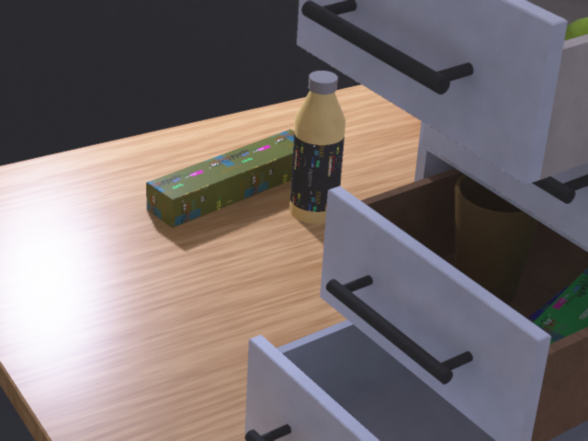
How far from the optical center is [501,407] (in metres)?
0.923

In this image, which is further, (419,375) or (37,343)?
(37,343)

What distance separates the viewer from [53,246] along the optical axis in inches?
53.48

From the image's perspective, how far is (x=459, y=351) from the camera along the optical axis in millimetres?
944

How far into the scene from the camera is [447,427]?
112.7 centimetres

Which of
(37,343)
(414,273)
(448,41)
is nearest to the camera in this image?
(448,41)

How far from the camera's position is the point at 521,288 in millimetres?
1104

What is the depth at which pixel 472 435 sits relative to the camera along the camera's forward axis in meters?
1.120

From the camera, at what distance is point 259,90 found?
3554 millimetres

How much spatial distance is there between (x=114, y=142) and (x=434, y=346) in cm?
69.3

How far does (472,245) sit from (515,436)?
0.184 m

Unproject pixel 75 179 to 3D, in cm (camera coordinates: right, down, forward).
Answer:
(-24.7, -4.6, 147.7)

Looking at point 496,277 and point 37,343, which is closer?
point 496,277

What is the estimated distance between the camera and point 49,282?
4.275 ft

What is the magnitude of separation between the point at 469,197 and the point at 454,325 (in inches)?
6.69

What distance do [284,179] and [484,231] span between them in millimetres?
491

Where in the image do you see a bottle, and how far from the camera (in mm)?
[317,149], 1375 mm

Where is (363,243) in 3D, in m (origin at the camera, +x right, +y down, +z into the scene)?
(0.054, 0.018, 1.006)
